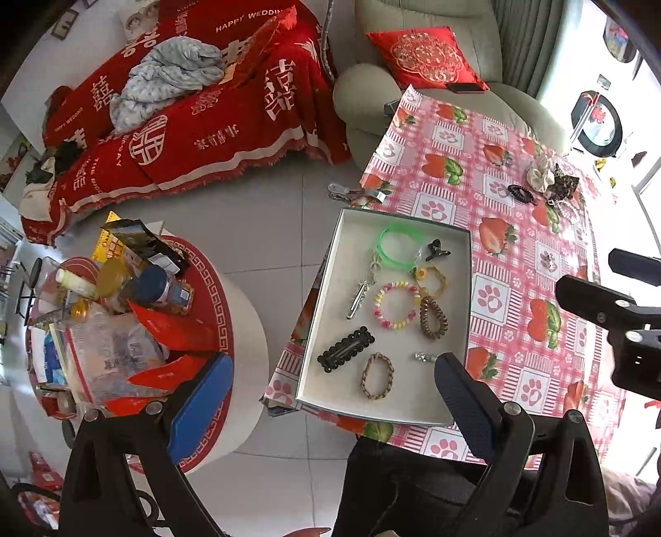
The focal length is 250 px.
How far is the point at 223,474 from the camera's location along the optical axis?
747 mm

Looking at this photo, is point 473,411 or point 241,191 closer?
point 473,411

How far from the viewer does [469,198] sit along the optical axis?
0.42 meters

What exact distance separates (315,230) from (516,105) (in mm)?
1079

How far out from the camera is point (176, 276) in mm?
622

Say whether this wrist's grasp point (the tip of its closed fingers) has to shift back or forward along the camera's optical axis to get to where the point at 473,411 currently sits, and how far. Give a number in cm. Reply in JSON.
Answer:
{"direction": "back", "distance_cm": 5.7}

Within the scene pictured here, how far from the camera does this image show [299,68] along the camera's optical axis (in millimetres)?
663

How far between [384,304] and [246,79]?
106.6 cm

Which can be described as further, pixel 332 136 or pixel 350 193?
pixel 332 136

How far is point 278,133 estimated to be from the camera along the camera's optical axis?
2.982 ft

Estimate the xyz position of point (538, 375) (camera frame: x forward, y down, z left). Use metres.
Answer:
(0.296, 0.153, -0.335)

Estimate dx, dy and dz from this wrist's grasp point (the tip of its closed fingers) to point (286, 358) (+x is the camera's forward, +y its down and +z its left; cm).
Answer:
(19.7, 6.8, 6.2)

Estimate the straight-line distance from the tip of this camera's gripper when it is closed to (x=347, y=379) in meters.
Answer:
0.22

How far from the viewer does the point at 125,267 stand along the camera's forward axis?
1.716 feet

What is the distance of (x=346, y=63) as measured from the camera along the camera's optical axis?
83.5 cm

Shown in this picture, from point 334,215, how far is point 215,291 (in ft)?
2.10

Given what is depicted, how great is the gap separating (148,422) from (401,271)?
14.21 inches

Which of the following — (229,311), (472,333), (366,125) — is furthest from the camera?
(366,125)

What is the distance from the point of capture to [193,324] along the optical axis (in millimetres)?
522

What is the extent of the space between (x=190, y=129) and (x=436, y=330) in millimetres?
1186

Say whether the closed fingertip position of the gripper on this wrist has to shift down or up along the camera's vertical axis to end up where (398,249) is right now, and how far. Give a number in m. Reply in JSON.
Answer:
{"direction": "up", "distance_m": 0.086}

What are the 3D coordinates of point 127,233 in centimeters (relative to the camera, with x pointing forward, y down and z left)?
(44.7, -11.5, 48.5)

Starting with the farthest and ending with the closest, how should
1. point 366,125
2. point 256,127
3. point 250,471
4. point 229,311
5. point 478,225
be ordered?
point 256,127 → point 250,471 → point 366,125 → point 229,311 → point 478,225

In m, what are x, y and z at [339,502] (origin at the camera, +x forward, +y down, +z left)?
(0.687, 0.819, -0.022)

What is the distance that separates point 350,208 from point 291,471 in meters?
0.91

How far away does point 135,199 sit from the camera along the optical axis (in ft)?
4.09

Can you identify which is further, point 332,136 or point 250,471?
point 332,136
